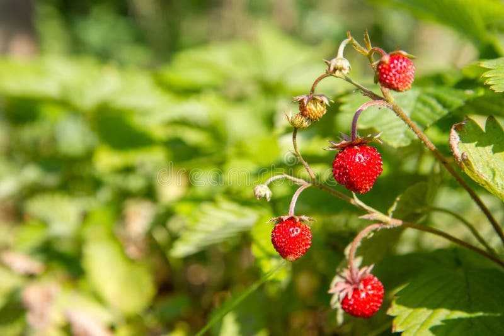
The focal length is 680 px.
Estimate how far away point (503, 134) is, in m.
0.19
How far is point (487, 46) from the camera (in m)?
0.24
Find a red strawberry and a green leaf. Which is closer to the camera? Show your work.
Red strawberry: pixel (360, 292), depth ≈ 17.3 cm
Green leaf: pixel (411, 106), depth ≈ 21.7 cm
Depths: 17.3 < 21.7
Answer: red strawberry
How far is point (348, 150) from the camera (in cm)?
17.2
